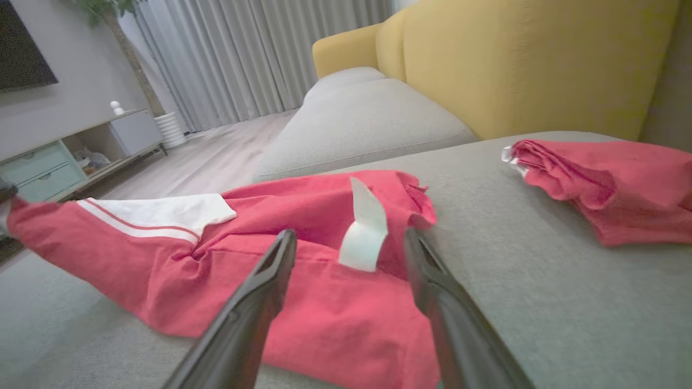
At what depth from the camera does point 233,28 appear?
3.077 metres

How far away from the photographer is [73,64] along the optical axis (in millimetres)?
2217

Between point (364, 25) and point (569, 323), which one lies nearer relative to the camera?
point (569, 323)

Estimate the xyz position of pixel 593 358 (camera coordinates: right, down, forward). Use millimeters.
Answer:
(135, 78, 139)

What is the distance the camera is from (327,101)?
1.080m

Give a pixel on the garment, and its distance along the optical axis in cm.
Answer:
(324,324), 15.9 cm

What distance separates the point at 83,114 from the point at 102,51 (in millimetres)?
785

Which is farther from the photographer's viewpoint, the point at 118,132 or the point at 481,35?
the point at 118,132

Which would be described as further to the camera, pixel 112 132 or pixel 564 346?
pixel 112 132

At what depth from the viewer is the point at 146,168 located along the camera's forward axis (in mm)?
2480

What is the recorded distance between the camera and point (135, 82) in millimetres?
2873

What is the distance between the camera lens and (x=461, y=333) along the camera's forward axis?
2.55 inches

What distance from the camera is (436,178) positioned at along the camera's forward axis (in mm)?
327

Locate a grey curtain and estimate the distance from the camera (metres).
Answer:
(254, 54), 3.219 metres

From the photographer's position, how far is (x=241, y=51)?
10.503 ft

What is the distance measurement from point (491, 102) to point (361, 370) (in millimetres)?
598

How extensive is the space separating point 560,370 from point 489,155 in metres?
0.288

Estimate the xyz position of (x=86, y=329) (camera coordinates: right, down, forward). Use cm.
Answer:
(-23.8, 10.5, 23.3)

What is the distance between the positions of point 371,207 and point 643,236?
19.6 cm
